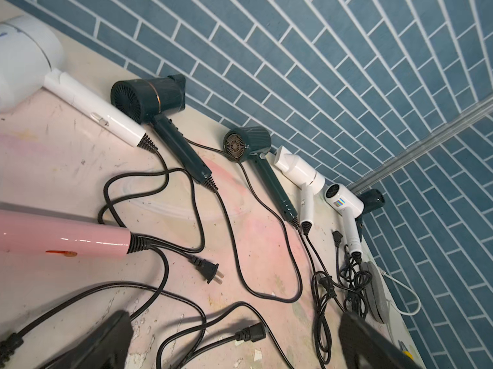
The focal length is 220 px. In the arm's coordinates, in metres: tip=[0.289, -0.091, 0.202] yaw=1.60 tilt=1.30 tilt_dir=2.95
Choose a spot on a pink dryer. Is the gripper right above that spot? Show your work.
Pink dryer: at (32, 239)
Going straight down, the gripper lands at: (112, 365)
Offset right in the image: about -0.103 m
Offset up in the image: about 0.074 m
Image right, in the arm's axes = (cos(yaw), sin(yaw)) = (cos(1.60), sin(1.60)) = (-0.029, 1.000)
Image up, in the arm's axes = (-sin(yaw), cos(yaw)) = (-1.000, -0.029)
Move = offset right * image right + offset up * image up = -0.103 * (-0.029, 1.000) + 0.074 * (-1.000, -0.029) = (-0.071, -0.105) m
New position = tip + move = (0.289, -0.091) + (-0.071, -0.105) = (0.218, -0.196) m
Length of the move = sqrt((-0.071)^2 + (-0.105)^2) = 0.127 m
Lined up (within 0.02 m)? 0.127 >= 0.02, so no
